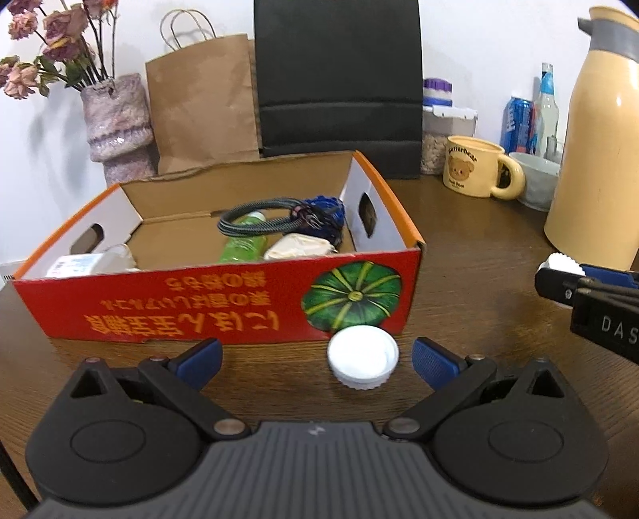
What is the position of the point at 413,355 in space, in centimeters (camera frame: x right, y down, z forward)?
(4.6, 4.3, 13.4)

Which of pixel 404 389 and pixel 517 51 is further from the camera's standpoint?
pixel 517 51

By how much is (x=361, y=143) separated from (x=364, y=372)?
371mm

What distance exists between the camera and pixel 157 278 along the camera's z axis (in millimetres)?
153

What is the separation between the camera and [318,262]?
0.15m

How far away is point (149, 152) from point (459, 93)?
0.62m

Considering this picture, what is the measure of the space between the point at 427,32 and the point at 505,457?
627 mm

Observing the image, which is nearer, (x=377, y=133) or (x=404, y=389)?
(x=404, y=389)

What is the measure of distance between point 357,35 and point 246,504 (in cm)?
48.5

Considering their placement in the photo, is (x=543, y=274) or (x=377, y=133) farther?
(x=377, y=133)

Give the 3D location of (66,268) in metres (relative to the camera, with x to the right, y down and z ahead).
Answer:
(-0.191, 0.002, 0.167)

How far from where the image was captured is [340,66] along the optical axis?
0.36 metres

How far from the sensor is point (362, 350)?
167 mm

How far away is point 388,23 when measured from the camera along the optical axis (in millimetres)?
321

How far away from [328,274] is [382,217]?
8.8 centimetres

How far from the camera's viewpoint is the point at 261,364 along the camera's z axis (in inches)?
7.16

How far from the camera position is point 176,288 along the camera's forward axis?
0.16m

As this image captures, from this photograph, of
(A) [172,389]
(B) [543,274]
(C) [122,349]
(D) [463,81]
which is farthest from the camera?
(D) [463,81]

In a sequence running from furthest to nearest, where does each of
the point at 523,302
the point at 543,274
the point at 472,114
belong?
the point at 472,114 > the point at 523,302 > the point at 543,274

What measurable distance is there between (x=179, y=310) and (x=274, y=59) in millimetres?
379

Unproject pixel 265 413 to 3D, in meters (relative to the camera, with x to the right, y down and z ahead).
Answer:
(-0.030, 0.083, 0.153)

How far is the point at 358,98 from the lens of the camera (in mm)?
391

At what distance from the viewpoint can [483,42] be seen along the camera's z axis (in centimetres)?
40.4
